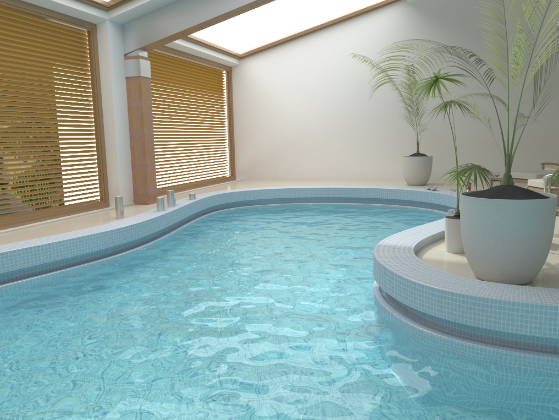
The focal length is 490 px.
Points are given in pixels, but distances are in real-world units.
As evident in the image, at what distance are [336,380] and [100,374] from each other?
1.38 meters

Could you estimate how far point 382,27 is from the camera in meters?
11.6

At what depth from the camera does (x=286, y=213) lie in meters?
8.94

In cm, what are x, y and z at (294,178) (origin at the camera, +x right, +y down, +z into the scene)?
(40, -84, 1283)

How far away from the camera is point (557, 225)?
5.81 metres

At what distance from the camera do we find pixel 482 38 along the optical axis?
10948 mm

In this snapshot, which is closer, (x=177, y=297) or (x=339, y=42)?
(x=177, y=297)

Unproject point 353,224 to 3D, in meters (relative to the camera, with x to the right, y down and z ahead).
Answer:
(1.17, 0.22, 7.65)

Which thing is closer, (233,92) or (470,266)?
(470,266)

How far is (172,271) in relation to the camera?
5135mm

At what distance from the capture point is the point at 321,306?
3944 millimetres

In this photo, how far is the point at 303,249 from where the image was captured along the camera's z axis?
6020 millimetres

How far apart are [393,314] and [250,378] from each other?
1.42 metres

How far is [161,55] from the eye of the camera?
10179 millimetres

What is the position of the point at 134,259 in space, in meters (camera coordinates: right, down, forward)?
(-1.68, 0.58, 5.68)

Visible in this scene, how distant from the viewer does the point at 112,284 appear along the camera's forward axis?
15.4 feet

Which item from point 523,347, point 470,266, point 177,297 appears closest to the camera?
point 523,347

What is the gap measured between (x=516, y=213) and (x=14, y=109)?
256 inches

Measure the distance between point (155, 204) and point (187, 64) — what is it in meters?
4.23

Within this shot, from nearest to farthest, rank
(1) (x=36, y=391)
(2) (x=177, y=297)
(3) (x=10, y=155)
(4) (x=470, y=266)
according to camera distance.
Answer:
1. (1) (x=36, y=391)
2. (4) (x=470, y=266)
3. (2) (x=177, y=297)
4. (3) (x=10, y=155)

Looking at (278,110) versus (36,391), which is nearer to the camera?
(36,391)

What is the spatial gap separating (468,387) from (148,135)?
7117 mm

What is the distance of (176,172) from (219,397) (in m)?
8.70
